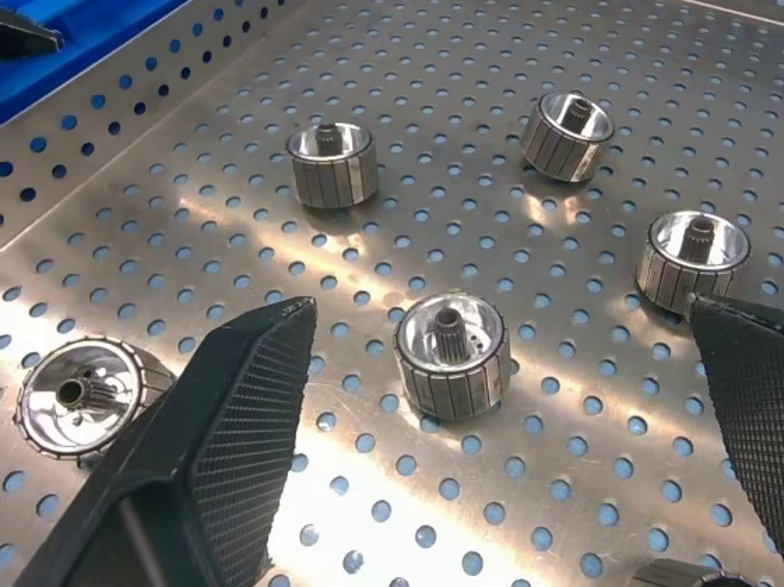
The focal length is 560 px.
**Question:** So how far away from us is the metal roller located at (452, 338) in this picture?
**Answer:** roughly 17.8 cm

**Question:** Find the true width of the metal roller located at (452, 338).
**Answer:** roughly 3.6 cm

